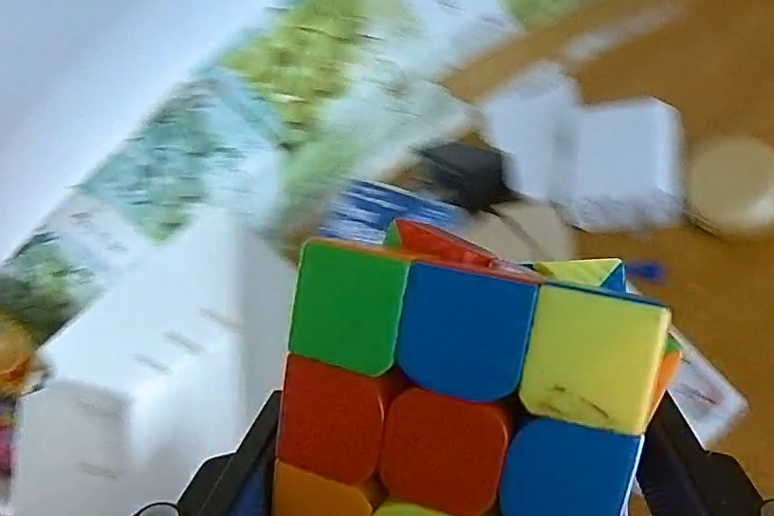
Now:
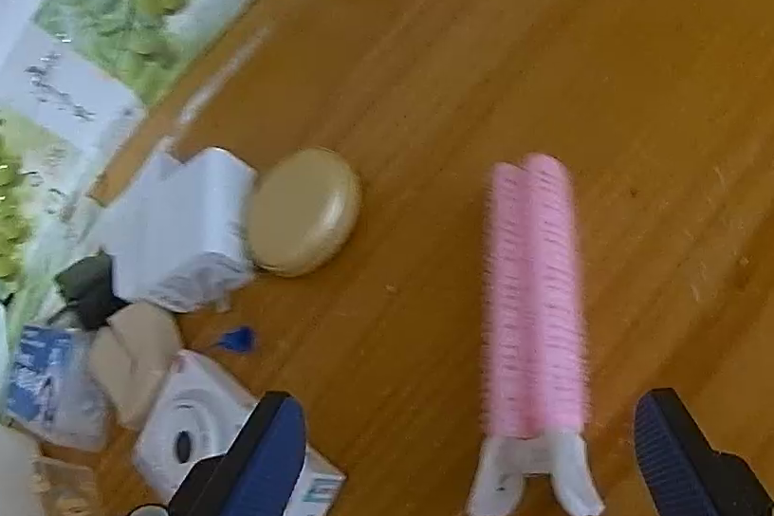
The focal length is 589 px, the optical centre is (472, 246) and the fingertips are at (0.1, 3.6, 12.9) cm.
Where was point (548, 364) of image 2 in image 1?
out of view
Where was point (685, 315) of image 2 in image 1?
out of view
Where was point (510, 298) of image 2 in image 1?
out of view
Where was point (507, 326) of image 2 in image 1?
out of view
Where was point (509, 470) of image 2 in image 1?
out of view
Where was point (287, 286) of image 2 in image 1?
[705, 243]
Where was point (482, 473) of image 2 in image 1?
out of view
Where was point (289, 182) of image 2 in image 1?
[735, 160]
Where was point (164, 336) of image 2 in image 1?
[568, 243]
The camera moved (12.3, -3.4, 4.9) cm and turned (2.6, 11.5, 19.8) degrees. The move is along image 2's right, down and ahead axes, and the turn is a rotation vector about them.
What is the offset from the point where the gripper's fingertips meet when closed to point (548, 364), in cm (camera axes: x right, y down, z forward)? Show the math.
In image 1: out of view, so can't triangulate
Estimated depth: about 14.7 cm
Right of the camera = (x - centre x) * depth / focal length = (548 - 472) * 14.7 / 589 = 1.9 cm
Down from the camera = (y - centre y) * depth / focal length = (364 - 246) * 14.7 / 589 = 2.9 cm
From the fingertips = (right, down, depth) - fingertips = (1.9, 2.9, 14.7) - (0.1, 3.6, 12.9) = (1.8, -0.7, 1.8) cm
If I closed now, would that point be between the fingertips? no
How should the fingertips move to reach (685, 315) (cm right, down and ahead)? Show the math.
In image 1: out of view, so can't triangulate
Estimated depth: about 15.8 cm
Right of the camera: about 6.0 cm
Down from the camera: about 1.9 cm
From the fingertips = (right, down, depth) - fingertips = (6.0, 1.9, 15.8) - (0.1, 3.6, 12.9) = (5.9, -1.7, 2.9) cm
If I closed now, would that point be between the fingertips? no
